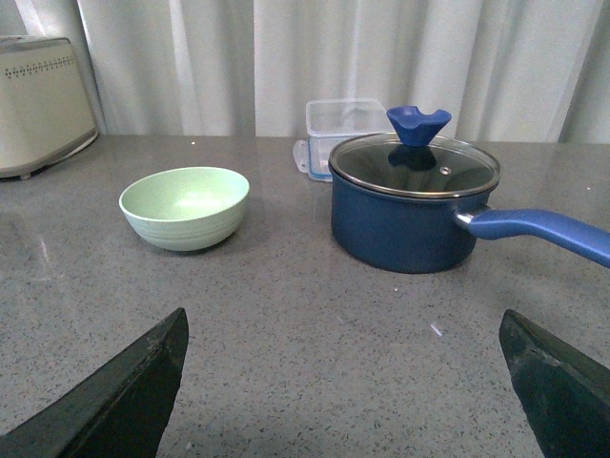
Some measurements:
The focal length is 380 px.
The distance between the lens and point <133, 176> is 23.0 in.
The pot at pixel <410, 205> sits 12.9 in from the camera.
Between point <99, 335> and point <97, 59>, the more distant from the lens is point <97, 59>.
The camera is separated from point <335, 102> by 28.4 in.
The estimated depth of point <504, 135> from the camera is 29.1 in.
The distance between the camera and point <326, 94> comes out to 28.4 in.
From where the picture was taken, point <439, 196> is about 12.6 in away.
